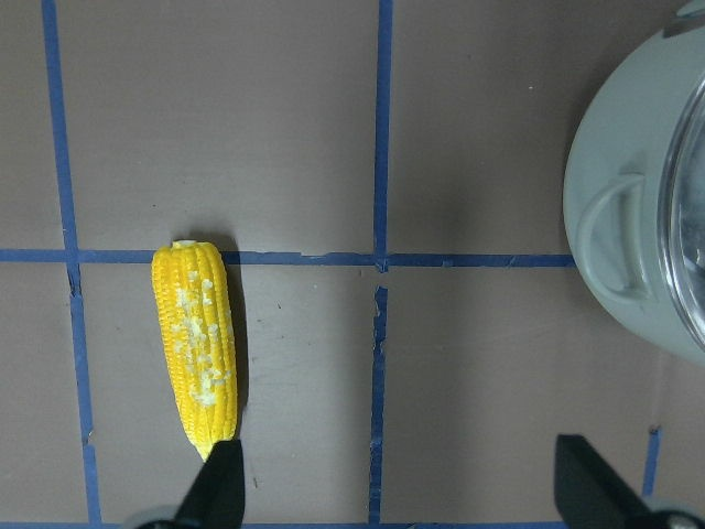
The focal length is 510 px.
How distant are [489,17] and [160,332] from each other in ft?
1.138

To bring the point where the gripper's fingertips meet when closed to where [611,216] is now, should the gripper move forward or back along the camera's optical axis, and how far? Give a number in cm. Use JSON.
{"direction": "forward", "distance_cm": 13.6}

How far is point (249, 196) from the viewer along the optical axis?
1.282 ft

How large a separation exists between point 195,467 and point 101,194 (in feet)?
0.776

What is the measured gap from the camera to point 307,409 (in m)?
0.425

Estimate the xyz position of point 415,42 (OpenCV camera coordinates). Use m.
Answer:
(0.044, -0.163, 0.372)

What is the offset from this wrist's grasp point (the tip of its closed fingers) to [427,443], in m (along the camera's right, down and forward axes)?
(0.049, 0.093, 0.273)

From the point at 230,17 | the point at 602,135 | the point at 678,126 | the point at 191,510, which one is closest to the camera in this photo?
the point at 191,510

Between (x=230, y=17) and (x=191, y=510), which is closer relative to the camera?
(x=191, y=510)

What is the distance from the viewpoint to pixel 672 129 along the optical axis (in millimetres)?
263

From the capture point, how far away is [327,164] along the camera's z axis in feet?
1.270

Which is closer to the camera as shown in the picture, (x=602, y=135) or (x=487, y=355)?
(x=602, y=135)

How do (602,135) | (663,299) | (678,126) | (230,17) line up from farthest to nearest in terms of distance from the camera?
(230,17)
(602,135)
(663,299)
(678,126)

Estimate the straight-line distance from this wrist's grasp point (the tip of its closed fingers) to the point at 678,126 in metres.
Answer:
0.224

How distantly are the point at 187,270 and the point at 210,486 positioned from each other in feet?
0.831

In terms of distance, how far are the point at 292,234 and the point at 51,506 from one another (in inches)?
12.42

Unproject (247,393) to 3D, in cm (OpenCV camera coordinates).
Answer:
(-8.9, 10.5, 42.1)

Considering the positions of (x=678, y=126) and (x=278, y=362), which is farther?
(x=278, y=362)

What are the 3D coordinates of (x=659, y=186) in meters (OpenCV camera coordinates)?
(0.158, -0.042, 0.266)

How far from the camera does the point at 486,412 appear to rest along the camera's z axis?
429 millimetres

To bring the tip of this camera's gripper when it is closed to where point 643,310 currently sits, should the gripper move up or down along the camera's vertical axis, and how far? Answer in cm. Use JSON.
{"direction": "up", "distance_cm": 3.1}

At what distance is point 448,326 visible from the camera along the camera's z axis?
0.414m

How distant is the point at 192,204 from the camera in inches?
15.39

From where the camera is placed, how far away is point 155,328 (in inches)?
16.11

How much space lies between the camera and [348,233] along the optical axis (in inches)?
15.65

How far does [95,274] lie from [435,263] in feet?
0.876

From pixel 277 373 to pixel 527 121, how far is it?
0.911 feet
